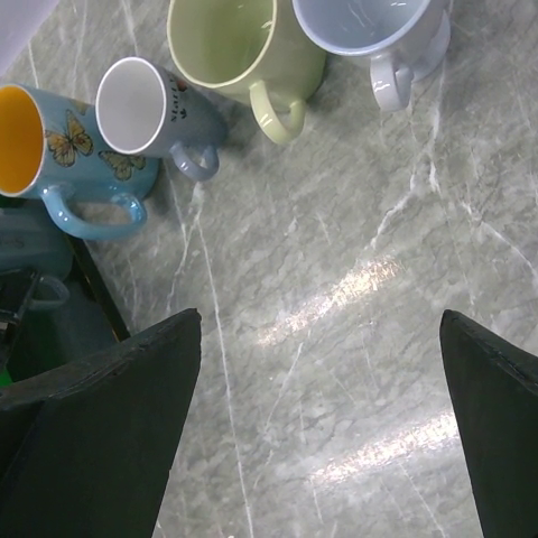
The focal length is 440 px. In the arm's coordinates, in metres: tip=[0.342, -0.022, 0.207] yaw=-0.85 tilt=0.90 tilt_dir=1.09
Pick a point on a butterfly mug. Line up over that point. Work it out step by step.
Butterfly mug: pixel (44, 151)
Spot straight below the gripper: (440, 279)
Error right in the image ≈ -0.262 m
Error up in the image ≈ 0.093 m
Image right, in the arm's axes = (cos(yaw), sin(yaw)) = (cos(-0.85), sin(-0.85)) = (0.660, -0.751)
Image up, in the arm's axes = (-sin(yaw), cos(yaw)) = (0.751, 0.660)
Move = error right × image right + error up × image up = -0.262 × (0.660, -0.751) + 0.093 × (0.751, 0.660) = (-0.103, 0.258) m
Goal = tip + move = (0.342, -0.022) + (-0.103, 0.258) = (0.239, 0.236) m
Length of the move = √((-0.103)² + 0.258²) = 0.278 m
Lined up before the move (within 0.02 m)? 0.278 ≥ 0.02, so no
